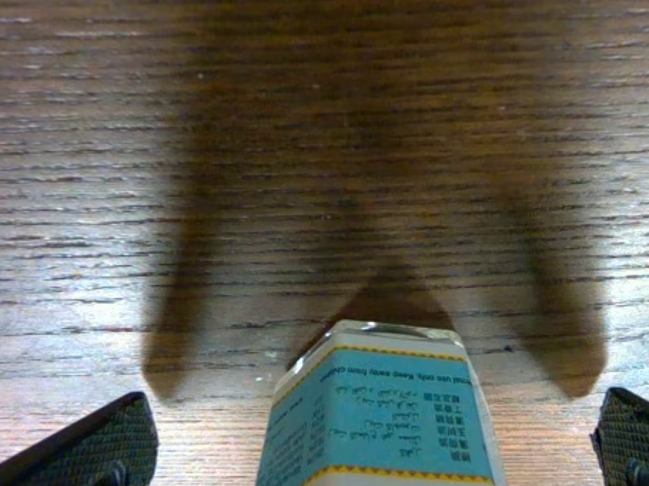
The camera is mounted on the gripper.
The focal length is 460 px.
Operator: How much lateral travel brings the tool tip in line with the container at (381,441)?
Robot: It comes to 0.001 meters right.
